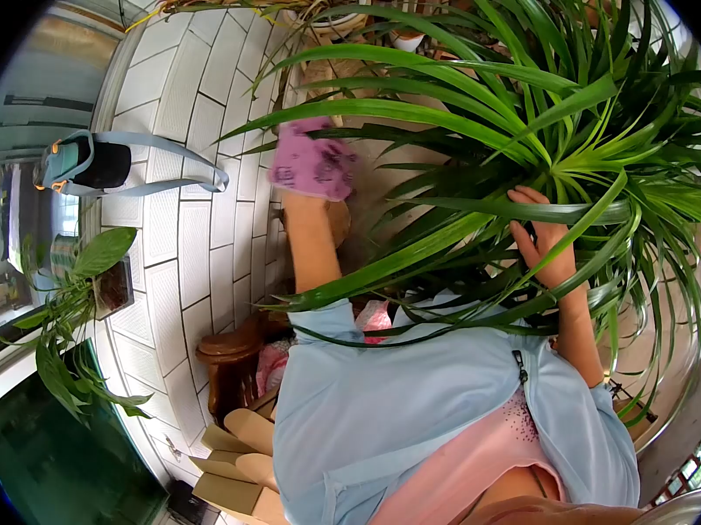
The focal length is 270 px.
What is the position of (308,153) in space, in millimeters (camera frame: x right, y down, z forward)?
(-55, -140, 325)

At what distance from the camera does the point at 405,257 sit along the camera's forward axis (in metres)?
0.293

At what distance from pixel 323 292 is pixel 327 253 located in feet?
0.187

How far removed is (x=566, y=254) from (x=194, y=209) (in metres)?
0.782

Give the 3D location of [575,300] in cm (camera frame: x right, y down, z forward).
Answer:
(29.4, 4.5, 26.0)

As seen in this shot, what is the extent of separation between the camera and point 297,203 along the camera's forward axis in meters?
0.341

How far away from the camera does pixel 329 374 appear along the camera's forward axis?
0.260 meters

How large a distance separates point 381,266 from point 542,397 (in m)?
0.221

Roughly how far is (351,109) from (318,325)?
0.858 feet

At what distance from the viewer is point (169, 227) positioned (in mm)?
526

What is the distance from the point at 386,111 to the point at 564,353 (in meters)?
0.385

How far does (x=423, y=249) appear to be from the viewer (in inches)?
11.49

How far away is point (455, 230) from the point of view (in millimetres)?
297

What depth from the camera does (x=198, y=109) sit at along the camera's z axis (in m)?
0.522

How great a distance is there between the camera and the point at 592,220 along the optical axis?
141 millimetres

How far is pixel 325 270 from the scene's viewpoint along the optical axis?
365 millimetres

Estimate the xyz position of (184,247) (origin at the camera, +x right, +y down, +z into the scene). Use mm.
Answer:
(-420, -44, 592)
